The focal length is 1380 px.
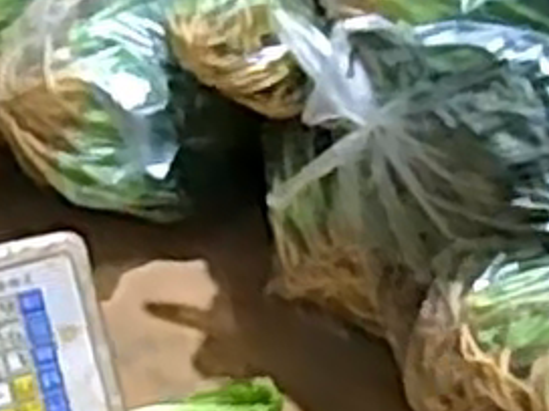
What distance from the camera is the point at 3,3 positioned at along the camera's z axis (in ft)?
4.784

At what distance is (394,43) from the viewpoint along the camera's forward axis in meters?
1.153

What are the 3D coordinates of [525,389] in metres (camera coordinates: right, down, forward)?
(0.199, 0.146, 1.089)

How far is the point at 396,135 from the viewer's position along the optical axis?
3.929 feet

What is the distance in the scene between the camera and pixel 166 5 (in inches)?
54.91

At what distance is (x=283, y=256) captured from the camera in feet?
4.422

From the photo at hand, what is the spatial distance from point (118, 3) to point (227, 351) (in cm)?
37.2

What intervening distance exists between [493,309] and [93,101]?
1.531ft

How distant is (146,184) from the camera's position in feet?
4.482

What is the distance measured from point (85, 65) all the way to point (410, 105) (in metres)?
0.351

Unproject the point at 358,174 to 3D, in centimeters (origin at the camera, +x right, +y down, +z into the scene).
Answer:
(7.6, -2.8, 125.0)

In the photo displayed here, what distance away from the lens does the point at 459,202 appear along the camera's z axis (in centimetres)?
116.6

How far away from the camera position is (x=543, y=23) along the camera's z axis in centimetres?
117.8

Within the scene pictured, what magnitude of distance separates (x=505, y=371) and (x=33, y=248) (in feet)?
1.407

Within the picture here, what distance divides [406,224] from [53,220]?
476 mm

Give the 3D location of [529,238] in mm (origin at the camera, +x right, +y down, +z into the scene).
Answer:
(214, 28, 1146)

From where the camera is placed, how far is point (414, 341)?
3.807ft

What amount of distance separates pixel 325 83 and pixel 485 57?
0.547 feet
